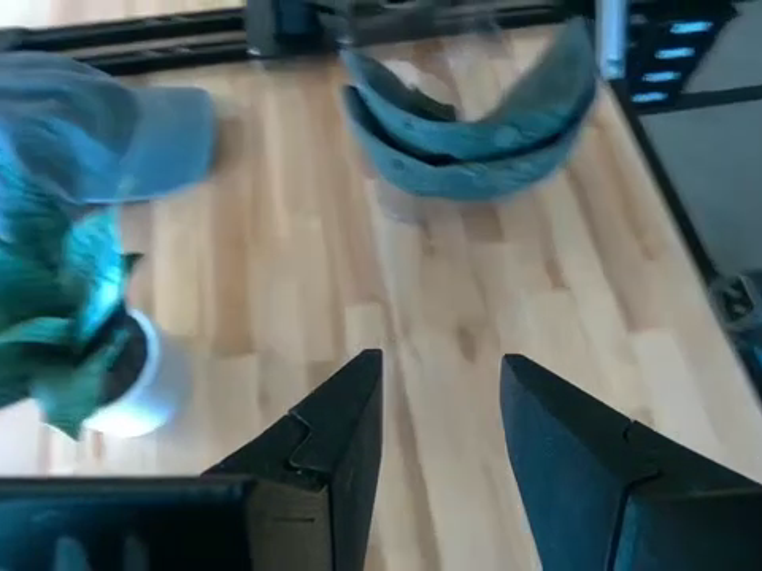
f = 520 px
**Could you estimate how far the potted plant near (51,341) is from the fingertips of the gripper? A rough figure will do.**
31 centimeters

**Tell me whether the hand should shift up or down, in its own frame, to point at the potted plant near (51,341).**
down

